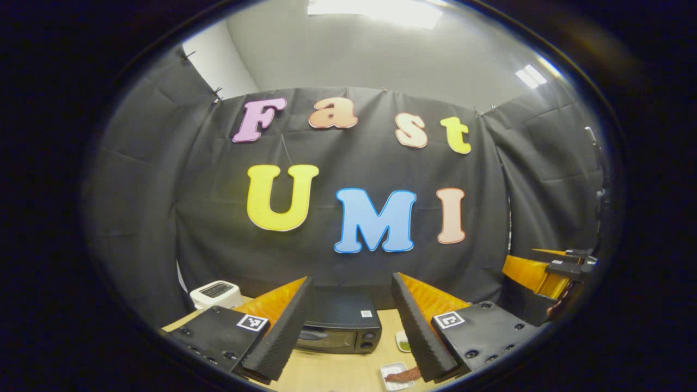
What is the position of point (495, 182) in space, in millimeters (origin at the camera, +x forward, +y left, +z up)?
(748, -864, 116)

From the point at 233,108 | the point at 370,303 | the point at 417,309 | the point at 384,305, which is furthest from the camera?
the point at 233,108

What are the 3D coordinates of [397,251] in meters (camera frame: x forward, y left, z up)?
(0.749, -0.224, -0.271)

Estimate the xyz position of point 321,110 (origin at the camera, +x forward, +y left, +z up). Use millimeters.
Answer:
(831, 151, 554)

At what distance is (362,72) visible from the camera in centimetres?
164.2

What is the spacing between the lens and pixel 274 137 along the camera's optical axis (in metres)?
0.80

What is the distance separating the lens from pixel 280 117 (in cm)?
82.2

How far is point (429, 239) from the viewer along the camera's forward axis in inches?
30.32

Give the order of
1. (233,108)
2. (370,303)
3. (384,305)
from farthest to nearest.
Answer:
(233,108)
(384,305)
(370,303)

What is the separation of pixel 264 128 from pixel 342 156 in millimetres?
491

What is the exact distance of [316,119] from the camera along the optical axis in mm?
823

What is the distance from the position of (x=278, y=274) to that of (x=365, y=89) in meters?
1.25

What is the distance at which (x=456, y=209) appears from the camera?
2.607 ft

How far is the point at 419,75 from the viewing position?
5.016 ft

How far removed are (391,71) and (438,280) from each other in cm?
244.7

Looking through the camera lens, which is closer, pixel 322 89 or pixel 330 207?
pixel 330 207

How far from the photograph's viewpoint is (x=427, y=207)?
0.79 m

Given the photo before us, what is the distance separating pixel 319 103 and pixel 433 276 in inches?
48.13

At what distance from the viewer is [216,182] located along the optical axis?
0.73 m

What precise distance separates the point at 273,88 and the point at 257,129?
1.91 meters

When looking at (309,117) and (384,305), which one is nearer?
(384,305)

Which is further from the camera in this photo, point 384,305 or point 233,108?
point 233,108

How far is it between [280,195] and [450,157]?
92.2 centimetres
